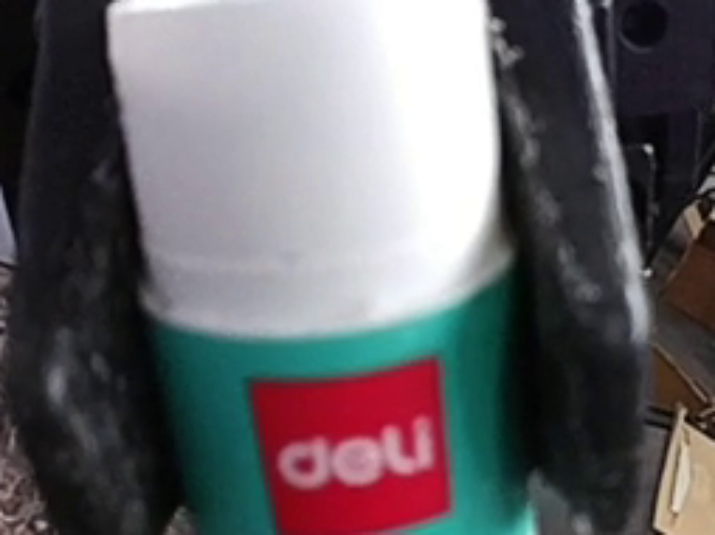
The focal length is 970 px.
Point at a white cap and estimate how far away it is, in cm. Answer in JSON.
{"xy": [308, 99], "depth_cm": 4.6}
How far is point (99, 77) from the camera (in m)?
0.062
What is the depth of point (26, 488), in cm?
51.7
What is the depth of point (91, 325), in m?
0.048
